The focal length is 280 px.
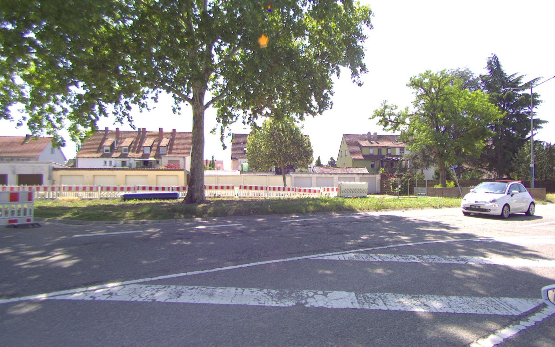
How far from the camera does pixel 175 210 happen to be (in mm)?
10470

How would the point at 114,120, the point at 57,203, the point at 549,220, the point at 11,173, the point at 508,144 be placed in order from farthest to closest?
the point at 508,144 > the point at 11,173 > the point at 114,120 > the point at 57,203 > the point at 549,220

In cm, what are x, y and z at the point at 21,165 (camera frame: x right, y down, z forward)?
(-2636, -103, 2911)

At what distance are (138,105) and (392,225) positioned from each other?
557 inches

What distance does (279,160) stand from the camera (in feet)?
89.7

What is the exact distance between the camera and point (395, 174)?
129 feet

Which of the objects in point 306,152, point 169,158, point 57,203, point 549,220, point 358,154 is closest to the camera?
point 549,220

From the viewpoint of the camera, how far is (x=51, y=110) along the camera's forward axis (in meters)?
14.6

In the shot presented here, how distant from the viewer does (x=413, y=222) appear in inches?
379

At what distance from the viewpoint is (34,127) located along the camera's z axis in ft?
47.2

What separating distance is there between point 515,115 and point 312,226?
4484cm

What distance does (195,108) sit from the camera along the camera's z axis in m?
14.1

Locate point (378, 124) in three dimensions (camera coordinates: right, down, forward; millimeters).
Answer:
(12815, -6409, 36905)

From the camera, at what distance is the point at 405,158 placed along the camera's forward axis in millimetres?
49129

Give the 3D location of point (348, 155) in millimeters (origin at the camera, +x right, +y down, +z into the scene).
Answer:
(14198, -4029, 58431)

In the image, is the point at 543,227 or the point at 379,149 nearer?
the point at 543,227

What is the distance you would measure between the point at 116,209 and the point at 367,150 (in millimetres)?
54161

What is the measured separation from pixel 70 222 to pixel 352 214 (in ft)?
33.0

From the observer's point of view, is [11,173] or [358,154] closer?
[11,173]

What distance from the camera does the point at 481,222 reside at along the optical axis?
9.77 m

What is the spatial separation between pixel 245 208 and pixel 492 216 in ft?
32.2

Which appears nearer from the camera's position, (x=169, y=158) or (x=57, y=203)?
(x=57, y=203)

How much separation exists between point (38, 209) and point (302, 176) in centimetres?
2891
